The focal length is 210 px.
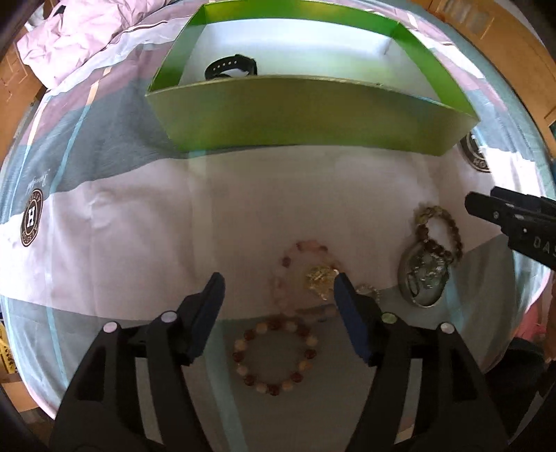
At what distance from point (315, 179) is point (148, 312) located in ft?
0.536

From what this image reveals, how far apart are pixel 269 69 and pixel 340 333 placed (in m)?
0.261

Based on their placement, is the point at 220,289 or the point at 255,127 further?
the point at 255,127

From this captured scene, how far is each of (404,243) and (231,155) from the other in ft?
0.514

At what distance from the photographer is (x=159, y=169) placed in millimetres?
155

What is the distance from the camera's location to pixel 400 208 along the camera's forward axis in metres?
0.158

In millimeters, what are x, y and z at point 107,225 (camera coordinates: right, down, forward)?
(-148, 3, 141)

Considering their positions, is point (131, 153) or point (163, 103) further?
point (131, 153)

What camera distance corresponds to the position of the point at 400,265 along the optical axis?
14.5cm

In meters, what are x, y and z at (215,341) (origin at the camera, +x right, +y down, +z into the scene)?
(-0.043, 0.082, 0.125)

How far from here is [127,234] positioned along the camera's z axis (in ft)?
0.461

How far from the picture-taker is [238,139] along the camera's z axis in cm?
15.6

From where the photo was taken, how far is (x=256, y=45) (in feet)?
0.692

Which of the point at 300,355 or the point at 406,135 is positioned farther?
the point at 406,135

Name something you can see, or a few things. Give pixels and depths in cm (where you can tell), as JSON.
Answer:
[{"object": "bedsheet", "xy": [139, 226], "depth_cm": 14.3}, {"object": "oval grey pendant", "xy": [422, 278], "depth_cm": 13.3}, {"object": "pale pink bead bracelet", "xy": [295, 264]}, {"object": "brown-and-cream bead bracelet", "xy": [274, 354]}]

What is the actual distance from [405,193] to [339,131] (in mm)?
79

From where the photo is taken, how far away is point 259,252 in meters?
0.144

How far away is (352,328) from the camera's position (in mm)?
80
